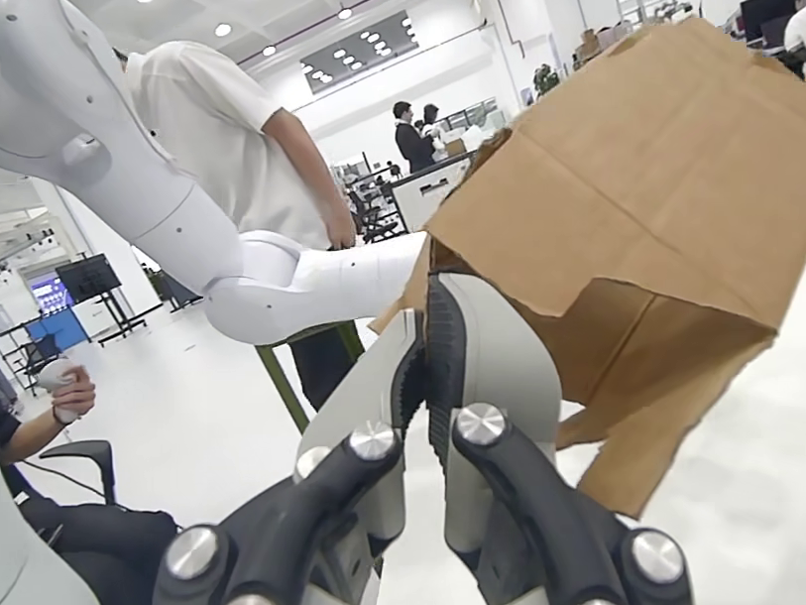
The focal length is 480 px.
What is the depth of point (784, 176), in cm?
14.1
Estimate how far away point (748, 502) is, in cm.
34.2
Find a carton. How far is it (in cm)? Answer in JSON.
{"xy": [647, 212], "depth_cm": 12.3}
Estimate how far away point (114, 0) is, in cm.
450.9
